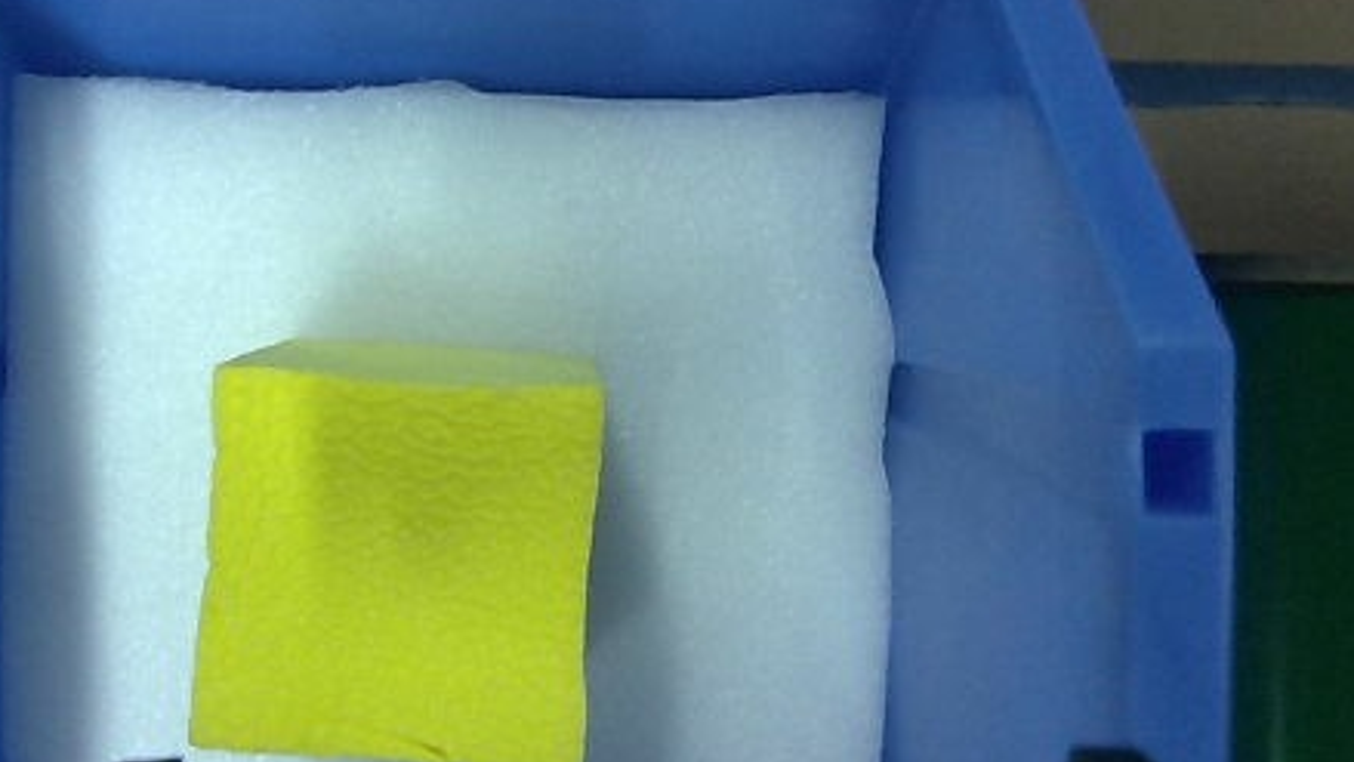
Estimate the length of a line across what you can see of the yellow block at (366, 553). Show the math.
True size ≈ 5.8 cm
Opposite edges: (209, 543), (590, 569)
Size in the image = √((590 - 209)² + (569 - 543)²) = 382 px
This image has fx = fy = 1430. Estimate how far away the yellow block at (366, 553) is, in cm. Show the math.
Distance from the camera = focal length × true size / size in the image = 1430 × 5.8 / 382 = 21.7 cm
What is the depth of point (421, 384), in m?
0.22
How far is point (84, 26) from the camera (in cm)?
26.8
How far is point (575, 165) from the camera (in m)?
0.28
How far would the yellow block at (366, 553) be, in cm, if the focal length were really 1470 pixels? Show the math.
Distance from the camera = focal length × true size / size in the image = 1470 × 5.8 / 382 = 22.3 cm
